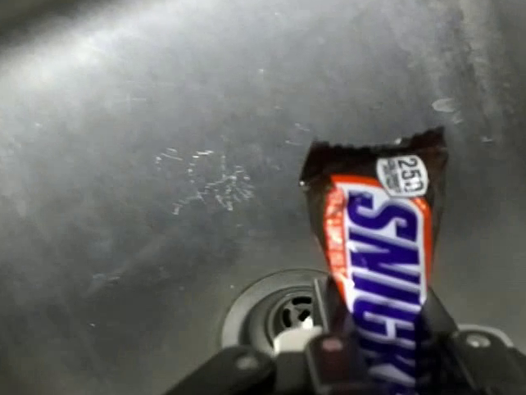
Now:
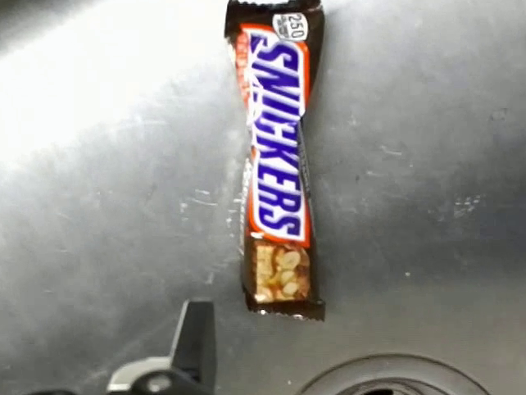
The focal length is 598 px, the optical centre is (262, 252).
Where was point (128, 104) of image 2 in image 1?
[121, 86]
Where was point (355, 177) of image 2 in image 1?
[278, 144]
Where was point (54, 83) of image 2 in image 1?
[69, 68]
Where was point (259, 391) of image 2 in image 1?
[209, 290]
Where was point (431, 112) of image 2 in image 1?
[330, 103]
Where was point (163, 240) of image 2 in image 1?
[144, 182]
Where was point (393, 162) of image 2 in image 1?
[304, 136]
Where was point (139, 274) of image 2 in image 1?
[126, 206]
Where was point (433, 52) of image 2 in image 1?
[332, 61]
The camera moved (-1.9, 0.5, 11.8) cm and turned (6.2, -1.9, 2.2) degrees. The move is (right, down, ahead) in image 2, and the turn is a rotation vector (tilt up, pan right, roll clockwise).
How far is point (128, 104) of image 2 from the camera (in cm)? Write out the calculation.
Same point in image 1: (121, 86)
Lens distortion: small
Without the rotation = (121, 86) rotated by (-6.2, 1.9, -2.2) degrees = (140, 160)
Disparity in y = 160 - 104 = 56 px
Pixels from centre = 160 - 252 = -92 px
Depth = (focal length · move down - pixels from centre · move ahead) / disparity = (598 · 0.5 - (-92) · 11.8) / 56 = (299 - (-1085.6)) / 56 = 1384.6 / 56 = 24.7 cm
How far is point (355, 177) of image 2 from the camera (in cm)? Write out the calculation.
Same point in image 1: (278, 144)
Lens distortion: small
Without the rotation = (278, 144) rotated by (-6.2, 1.9, -2.2) degrees = (295, 209)
Disparity in x = 295 - 355 = -60 px
Pixels from centre = 295 - 262 = 33 px
Depth = (focal length · move right - pixels from centre · move ahead) / disparity = (598 · (-1.9) - 33 · 11.8) / (-60) = (-1136.2 - 389.4) / (-60) = -1525.6 / (-60) = 25.4 cm
